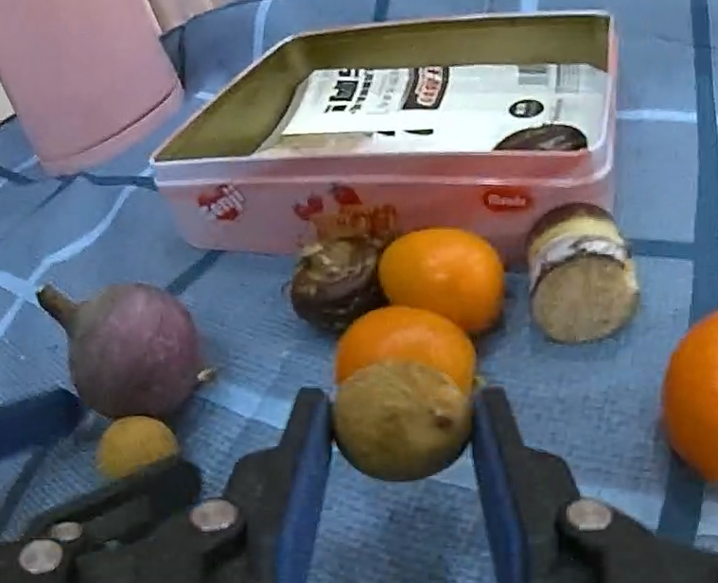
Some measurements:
depth to the surface at (172, 113): 42.7 cm
the surface at (172, 113) distance from the surface at (91, 476): 32.2 cm
the surface at (16, 84) range from camera: 36.7 cm
